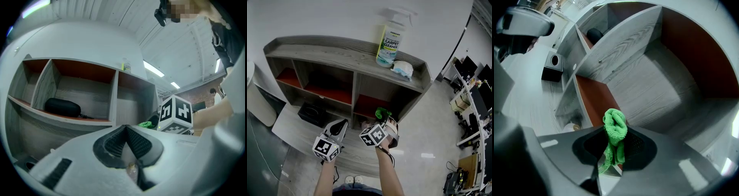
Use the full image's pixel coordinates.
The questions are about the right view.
The distance from the camera to the spot at (619, 150) is 2.7 inches.
The distance from the camera to the spot at (568, 50) is 16.2 inches.
The distance from the camera to the spot at (563, 77) is 14.8 inches.
The distance from the camera to the spot at (610, 50) is 4.6 inches.
The distance from the camera to the spot at (619, 122) is 3.1 inches.
The distance from the camera to the spot at (578, 45) is 14.2 inches.
A straight line from the spot at (610, 50) to the spot at (563, 77) would be 18.8 inches long.
Measured from the camera, the spot at (592, 125) is 3.9 inches away.
